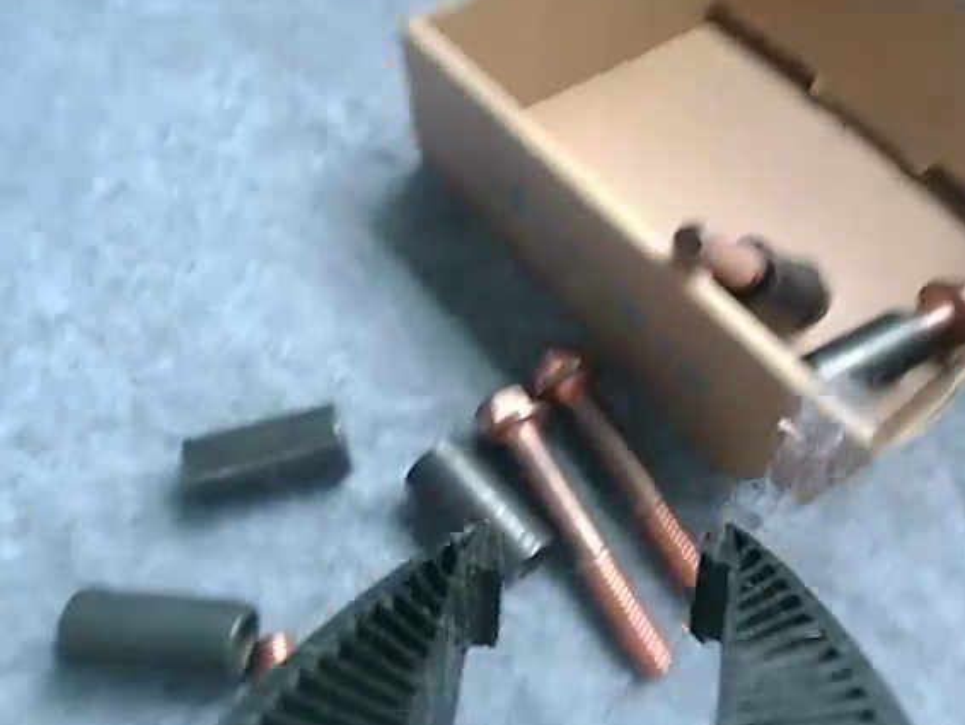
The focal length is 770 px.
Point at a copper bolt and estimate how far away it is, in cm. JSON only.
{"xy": [508, 420], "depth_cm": 17.9}
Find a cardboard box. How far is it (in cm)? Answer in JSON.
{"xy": [892, 132], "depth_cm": 25.0}
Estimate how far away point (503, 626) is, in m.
0.172
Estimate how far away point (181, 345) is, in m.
0.197
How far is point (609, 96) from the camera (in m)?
0.255
